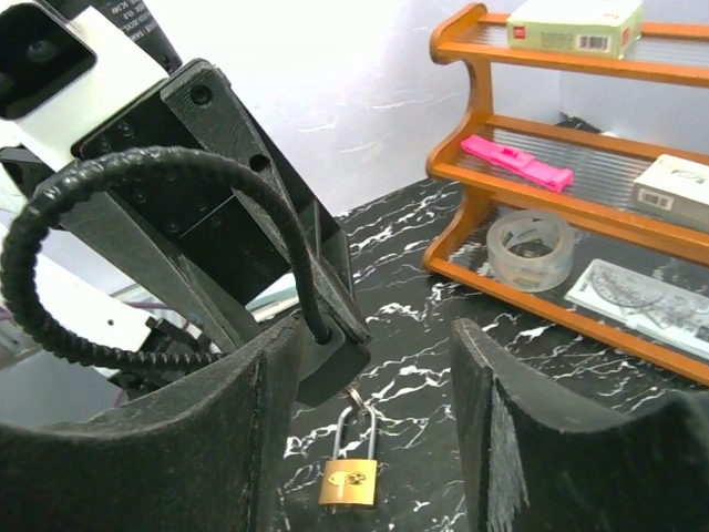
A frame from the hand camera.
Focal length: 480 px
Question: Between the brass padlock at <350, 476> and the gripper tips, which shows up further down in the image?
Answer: the brass padlock at <350, 476>

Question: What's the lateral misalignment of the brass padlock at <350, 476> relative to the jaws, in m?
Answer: left by 0.041 metres

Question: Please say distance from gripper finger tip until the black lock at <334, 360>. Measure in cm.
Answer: 3.8 centimetres

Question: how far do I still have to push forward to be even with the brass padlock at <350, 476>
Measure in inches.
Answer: 2.9 inches

